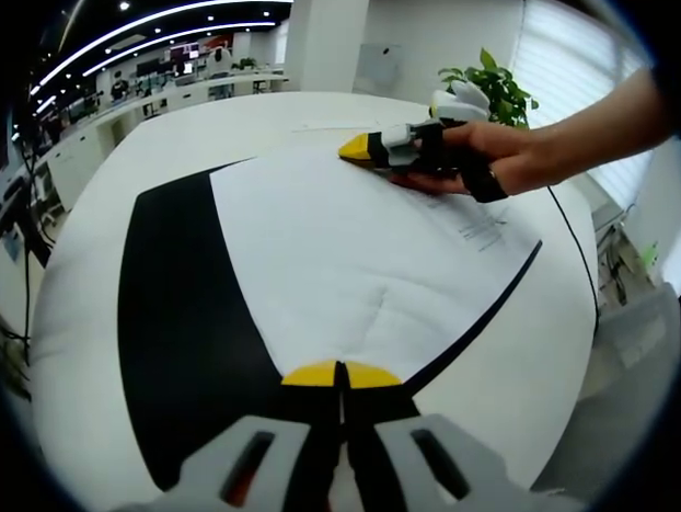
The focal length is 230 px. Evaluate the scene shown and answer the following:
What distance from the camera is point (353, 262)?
174 millimetres

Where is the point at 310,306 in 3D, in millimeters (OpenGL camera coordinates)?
(-19, -32, -146)

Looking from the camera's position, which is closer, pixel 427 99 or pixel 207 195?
pixel 207 195

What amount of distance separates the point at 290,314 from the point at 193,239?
11.6 cm

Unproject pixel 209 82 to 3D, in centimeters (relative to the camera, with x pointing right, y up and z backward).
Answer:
(-132.7, 175.6, -156.2)

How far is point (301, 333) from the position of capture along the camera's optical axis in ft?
0.434

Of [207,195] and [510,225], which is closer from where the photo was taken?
[207,195]

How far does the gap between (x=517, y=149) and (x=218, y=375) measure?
0.954 ft

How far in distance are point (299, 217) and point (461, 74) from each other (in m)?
0.933

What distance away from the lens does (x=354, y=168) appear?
28.1 cm

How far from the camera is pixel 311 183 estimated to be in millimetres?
246

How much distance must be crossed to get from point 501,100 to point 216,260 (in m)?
0.867

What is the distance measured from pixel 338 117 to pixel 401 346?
54.0cm

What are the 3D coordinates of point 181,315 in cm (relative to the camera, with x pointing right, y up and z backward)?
(-10.9, -4.0, -12.7)

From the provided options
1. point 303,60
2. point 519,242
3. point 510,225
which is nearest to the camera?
point 519,242

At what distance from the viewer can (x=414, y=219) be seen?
21.9 cm

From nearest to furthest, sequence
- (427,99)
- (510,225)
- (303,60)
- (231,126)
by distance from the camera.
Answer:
(510,225) < (231,126) < (303,60) < (427,99)

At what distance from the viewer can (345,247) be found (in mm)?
185

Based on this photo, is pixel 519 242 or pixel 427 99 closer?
pixel 519 242

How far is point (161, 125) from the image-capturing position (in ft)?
1.483

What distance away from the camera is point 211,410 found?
0.302ft

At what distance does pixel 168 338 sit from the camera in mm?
114

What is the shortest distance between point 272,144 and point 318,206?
0.644 feet
